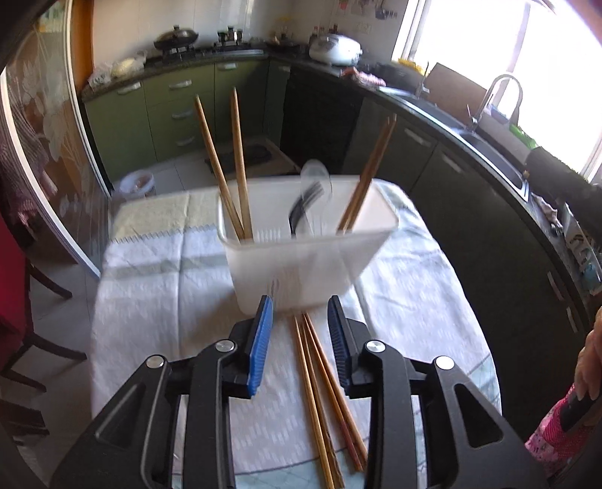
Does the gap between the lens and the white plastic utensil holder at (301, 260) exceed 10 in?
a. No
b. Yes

a.

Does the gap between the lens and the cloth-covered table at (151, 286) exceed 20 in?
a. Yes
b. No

b.

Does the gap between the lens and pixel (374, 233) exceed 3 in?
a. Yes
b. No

a.

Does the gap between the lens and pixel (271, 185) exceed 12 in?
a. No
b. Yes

a.

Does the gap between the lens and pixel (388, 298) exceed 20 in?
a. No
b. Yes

a.

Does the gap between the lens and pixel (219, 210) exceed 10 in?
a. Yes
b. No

b.

